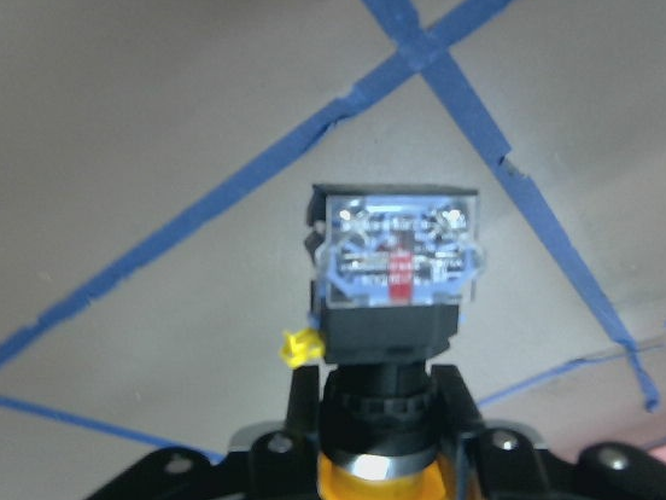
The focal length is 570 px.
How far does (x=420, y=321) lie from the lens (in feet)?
0.392

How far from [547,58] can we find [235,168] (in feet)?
0.353

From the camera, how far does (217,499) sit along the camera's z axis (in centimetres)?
10.3

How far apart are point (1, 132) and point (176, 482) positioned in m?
0.136

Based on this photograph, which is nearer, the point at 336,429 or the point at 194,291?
the point at 336,429

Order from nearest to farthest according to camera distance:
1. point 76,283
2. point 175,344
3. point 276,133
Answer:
point 276,133, point 76,283, point 175,344

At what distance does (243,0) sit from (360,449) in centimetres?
11.4

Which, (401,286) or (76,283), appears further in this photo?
(76,283)

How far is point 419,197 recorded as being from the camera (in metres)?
0.116

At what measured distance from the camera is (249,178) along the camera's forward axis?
0.673ft

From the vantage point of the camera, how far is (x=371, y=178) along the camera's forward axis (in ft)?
0.688

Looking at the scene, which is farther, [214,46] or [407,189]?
[214,46]

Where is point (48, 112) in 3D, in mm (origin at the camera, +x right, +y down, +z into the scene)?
(-87, -42, 174)

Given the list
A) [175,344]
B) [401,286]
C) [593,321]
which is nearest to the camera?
[401,286]

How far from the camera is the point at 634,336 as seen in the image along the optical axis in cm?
35.3

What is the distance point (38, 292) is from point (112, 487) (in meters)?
0.189

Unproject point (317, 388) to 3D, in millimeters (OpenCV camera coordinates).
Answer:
(-4, 34, 139)

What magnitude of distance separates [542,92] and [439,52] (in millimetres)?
39

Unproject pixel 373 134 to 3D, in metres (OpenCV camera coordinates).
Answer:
(0.014, -0.039, 0.191)

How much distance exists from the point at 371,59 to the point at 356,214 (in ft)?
0.233

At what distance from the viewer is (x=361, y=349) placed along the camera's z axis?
0.119 metres

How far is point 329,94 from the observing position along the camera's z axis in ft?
0.578

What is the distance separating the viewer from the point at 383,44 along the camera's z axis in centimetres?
16.2
